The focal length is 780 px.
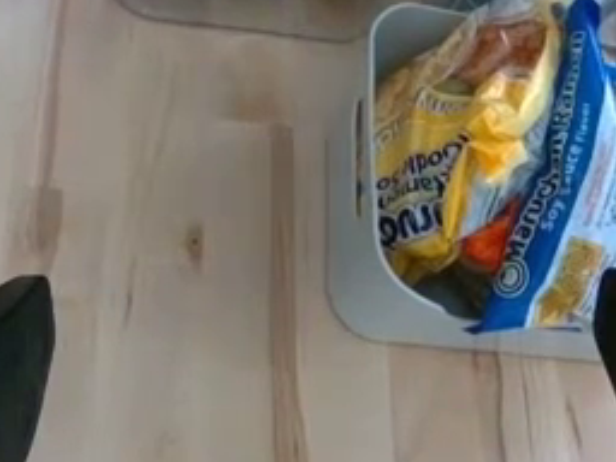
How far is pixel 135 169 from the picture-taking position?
366 mm

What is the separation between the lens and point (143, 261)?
35.1 cm

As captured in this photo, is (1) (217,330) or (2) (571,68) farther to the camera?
(1) (217,330)

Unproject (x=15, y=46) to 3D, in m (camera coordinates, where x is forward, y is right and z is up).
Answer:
(0.370, -0.143, 0.090)

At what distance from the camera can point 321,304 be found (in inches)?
14.54

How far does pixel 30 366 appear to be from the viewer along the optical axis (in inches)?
3.81

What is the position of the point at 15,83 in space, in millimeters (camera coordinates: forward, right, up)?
(364, -140, 71)

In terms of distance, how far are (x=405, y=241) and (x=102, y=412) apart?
0.142 metres

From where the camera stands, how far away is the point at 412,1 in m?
0.453

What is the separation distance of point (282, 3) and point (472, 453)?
0.249 metres

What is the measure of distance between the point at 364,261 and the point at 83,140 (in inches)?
5.73

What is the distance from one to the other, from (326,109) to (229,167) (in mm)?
65

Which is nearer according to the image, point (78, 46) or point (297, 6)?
point (78, 46)

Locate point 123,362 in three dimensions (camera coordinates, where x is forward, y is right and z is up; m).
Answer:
(0.333, -0.078, -0.055)

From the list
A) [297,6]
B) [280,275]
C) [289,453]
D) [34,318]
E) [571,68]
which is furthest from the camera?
[297,6]

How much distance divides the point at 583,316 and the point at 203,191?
0.578 feet

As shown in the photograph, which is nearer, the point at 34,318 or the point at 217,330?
the point at 34,318

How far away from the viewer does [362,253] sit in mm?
323

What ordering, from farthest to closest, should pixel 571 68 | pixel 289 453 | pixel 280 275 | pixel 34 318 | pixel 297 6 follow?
pixel 297 6 → pixel 280 275 → pixel 289 453 → pixel 571 68 → pixel 34 318

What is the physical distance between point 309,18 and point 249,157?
3.75 inches

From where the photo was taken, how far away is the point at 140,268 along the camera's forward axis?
35.0cm

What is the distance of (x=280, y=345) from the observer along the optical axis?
1.169 ft

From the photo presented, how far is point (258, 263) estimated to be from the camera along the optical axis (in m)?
0.368
